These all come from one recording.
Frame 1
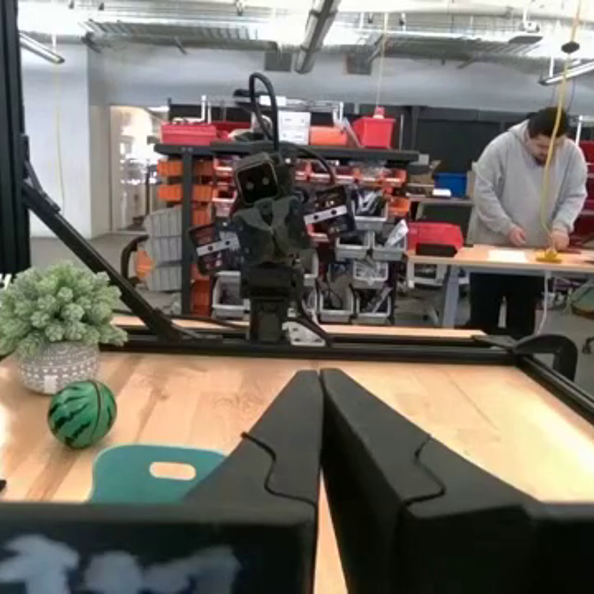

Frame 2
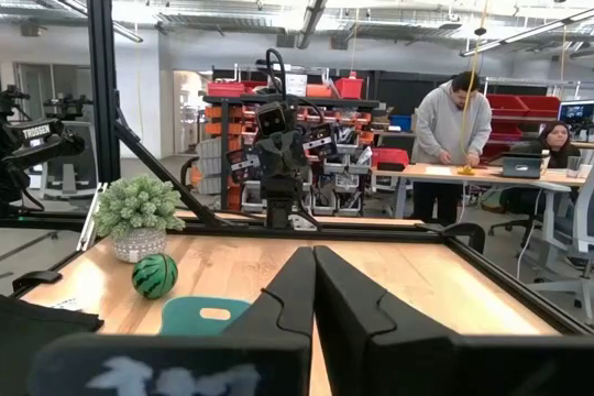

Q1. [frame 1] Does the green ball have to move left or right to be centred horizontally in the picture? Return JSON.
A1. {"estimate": "right"}

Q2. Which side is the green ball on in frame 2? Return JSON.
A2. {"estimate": "left"}

